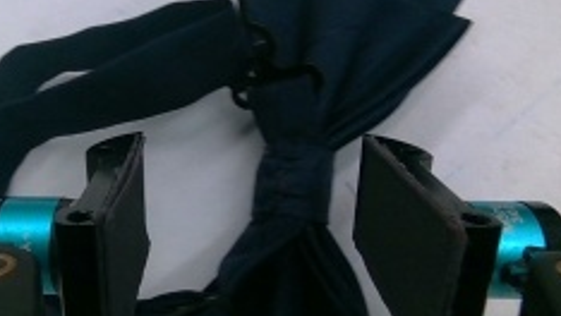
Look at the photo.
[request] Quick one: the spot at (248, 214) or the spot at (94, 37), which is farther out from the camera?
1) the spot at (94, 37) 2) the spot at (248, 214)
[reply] 2) the spot at (248, 214)
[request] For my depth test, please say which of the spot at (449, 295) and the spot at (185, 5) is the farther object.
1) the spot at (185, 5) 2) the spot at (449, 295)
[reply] 1) the spot at (185, 5)
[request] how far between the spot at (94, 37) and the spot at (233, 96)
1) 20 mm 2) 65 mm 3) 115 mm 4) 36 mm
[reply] 4) 36 mm
